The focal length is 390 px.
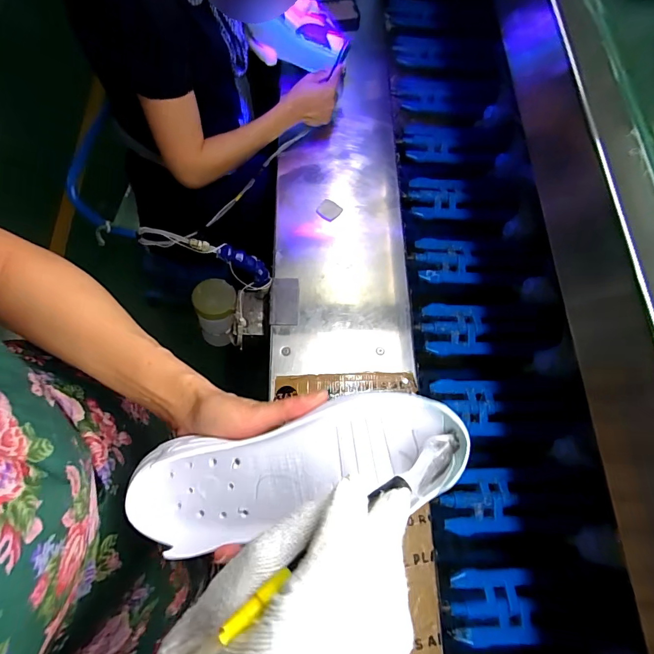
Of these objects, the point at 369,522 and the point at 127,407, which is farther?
the point at 127,407

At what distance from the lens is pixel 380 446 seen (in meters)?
0.278

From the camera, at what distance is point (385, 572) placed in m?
0.203

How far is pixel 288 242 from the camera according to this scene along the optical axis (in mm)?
715

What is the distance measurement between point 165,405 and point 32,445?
0.123 m

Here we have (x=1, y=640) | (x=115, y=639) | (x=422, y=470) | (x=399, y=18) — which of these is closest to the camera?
(x=1, y=640)

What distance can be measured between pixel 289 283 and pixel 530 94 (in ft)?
2.083

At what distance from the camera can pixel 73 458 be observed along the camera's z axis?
227mm

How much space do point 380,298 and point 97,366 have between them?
17.91 inches

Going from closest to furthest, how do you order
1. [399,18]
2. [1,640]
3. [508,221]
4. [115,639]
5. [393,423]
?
[1,640], [393,423], [115,639], [508,221], [399,18]

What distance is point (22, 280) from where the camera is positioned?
12.46 inches

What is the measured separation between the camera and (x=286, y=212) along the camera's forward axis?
73.7cm

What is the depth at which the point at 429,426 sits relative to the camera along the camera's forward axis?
267mm

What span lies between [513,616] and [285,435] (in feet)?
1.723

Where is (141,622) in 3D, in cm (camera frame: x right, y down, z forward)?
(-17.2, 27.4, 36.6)

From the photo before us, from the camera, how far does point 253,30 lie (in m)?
0.761

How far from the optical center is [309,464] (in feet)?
0.939

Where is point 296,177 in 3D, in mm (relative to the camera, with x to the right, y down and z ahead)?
(-59, -290, 764)

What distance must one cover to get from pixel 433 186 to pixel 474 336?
32.2cm

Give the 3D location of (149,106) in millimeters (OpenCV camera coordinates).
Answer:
(-272, -339, 604)

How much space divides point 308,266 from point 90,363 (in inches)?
16.71

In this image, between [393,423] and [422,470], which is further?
[393,423]

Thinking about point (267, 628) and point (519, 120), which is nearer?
point (267, 628)
